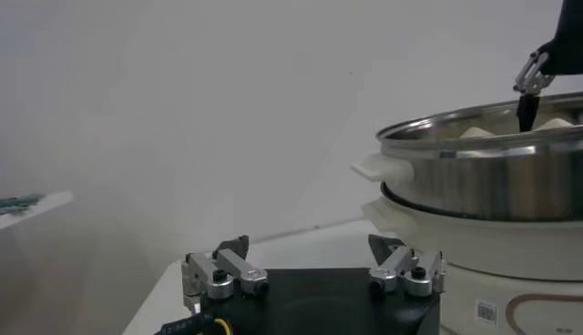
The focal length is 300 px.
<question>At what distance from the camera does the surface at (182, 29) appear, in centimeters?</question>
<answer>roughly 57.8 centimeters</answer>
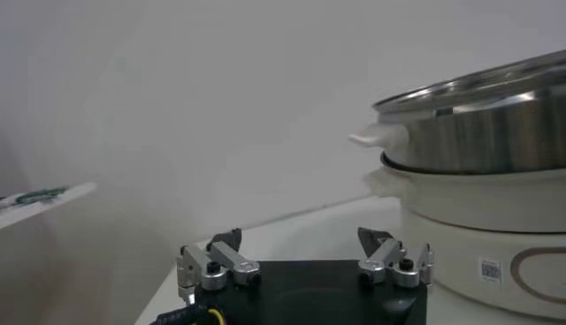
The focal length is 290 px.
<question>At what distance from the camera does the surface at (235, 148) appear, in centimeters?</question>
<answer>roughly 65.1 centimeters</answer>
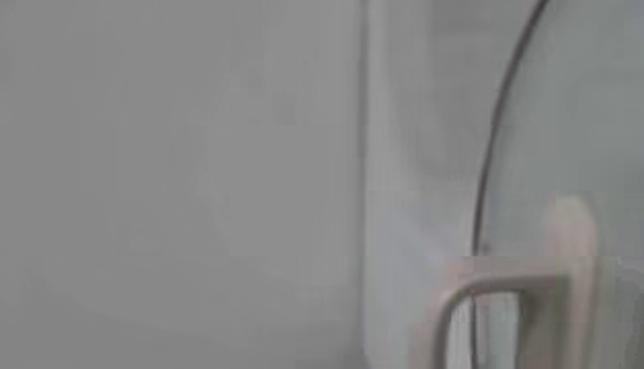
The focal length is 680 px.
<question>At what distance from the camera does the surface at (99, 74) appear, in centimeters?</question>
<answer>roughly 58.6 centimeters</answer>
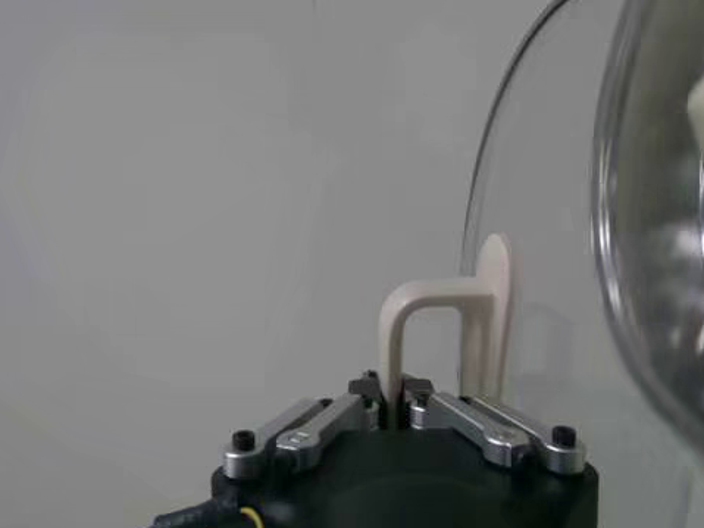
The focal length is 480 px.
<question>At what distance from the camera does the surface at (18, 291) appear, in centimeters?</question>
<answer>roughly 57.5 centimeters</answer>
